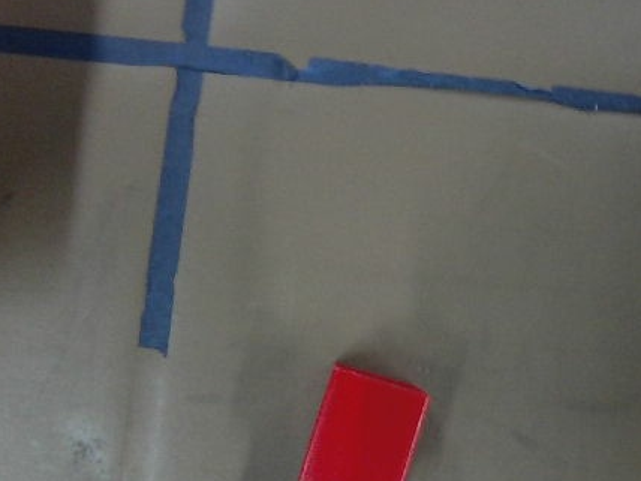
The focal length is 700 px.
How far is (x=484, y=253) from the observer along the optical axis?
245 millimetres

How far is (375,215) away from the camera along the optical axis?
0.812 feet

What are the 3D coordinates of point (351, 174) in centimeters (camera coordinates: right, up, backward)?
(1.1, 2.3, -24.9)

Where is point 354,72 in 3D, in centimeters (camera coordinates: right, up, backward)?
(1.2, 6.1, -25.4)

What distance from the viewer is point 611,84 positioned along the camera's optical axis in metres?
0.253

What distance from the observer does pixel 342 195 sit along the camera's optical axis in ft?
0.814

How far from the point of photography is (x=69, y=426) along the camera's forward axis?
9.43 inches

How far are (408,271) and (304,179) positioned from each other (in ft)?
0.162

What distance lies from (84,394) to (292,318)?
0.074m

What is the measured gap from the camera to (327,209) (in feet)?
0.813

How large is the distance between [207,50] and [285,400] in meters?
0.127

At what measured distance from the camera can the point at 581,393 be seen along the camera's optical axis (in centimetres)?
23.9

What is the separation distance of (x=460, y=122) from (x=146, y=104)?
11.2cm

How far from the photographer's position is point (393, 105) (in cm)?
25.2

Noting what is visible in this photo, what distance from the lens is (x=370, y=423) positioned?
0.680 feet

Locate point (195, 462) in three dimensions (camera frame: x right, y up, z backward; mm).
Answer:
(-42, -75, -238)

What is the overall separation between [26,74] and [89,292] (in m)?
0.080
